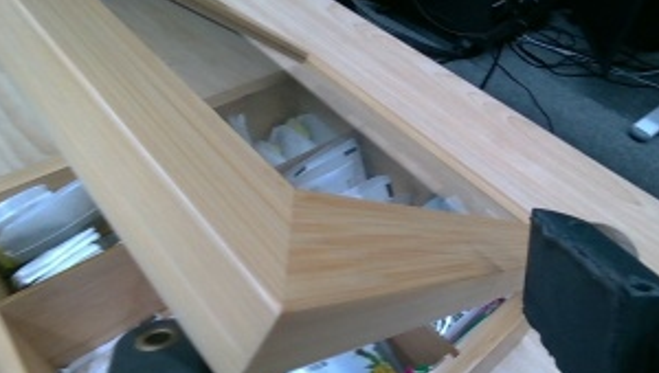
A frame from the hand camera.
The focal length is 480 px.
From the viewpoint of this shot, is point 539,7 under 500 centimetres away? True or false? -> true
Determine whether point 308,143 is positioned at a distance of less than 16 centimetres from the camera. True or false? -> false
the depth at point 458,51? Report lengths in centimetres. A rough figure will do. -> Point 458,51 sits about 174 centimetres away.
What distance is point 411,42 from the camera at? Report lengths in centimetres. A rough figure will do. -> 174 centimetres from the camera.
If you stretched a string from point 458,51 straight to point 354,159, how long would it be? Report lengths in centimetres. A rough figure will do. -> Best guess: 159 centimetres.
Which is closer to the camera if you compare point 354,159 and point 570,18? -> Point 354,159 is in front.
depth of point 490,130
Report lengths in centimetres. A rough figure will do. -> Its depth is about 43 centimetres.
